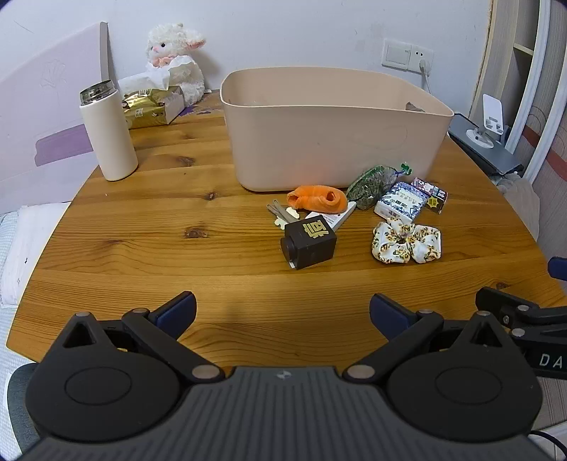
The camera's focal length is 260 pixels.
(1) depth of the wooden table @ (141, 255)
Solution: The distance from the camera to the wooden table @ (141, 255) is 260 mm.
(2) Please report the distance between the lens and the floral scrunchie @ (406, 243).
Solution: The floral scrunchie @ (406, 243) sits 254 mm from the camera.
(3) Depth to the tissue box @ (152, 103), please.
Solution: The distance between the lens and the tissue box @ (152, 103) is 474 mm.
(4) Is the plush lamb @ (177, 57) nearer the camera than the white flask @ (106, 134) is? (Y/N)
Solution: N
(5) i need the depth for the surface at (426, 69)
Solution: The z-distance from the camera to the surface at (426, 69) is 616 mm.
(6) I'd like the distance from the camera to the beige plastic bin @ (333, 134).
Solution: The beige plastic bin @ (333, 134) sits 262 mm from the camera.
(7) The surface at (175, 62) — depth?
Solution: By my estimate, the surface at (175, 62) is 486 mm from the camera.
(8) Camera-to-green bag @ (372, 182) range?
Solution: The green bag @ (372, 182) lies at roughly 288 mm from the camera.
